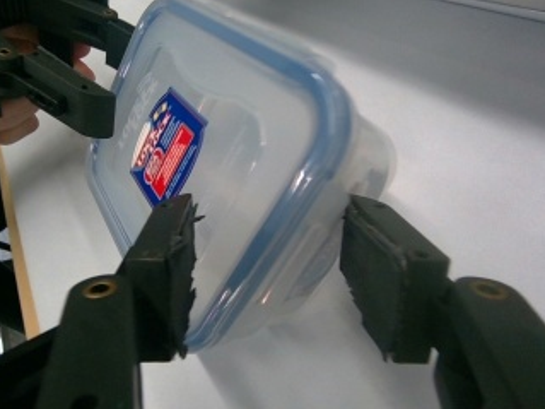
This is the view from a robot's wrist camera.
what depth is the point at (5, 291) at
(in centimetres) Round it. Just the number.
44
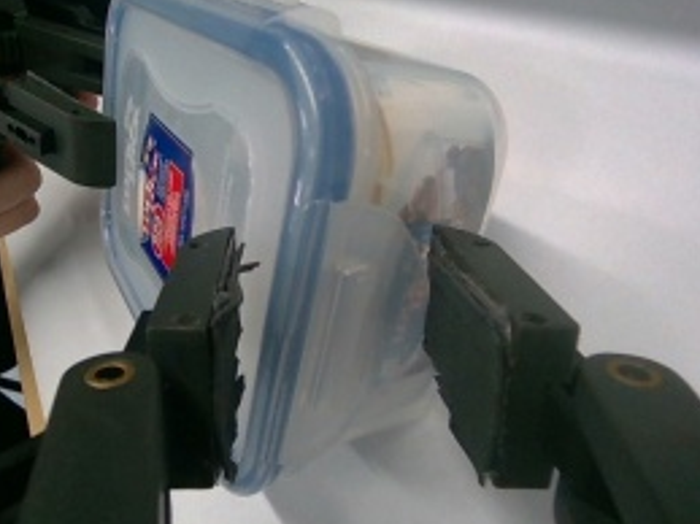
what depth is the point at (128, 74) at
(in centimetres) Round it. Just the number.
17
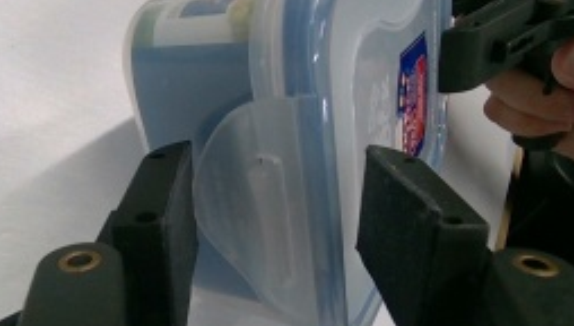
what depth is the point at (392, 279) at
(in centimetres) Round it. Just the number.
9
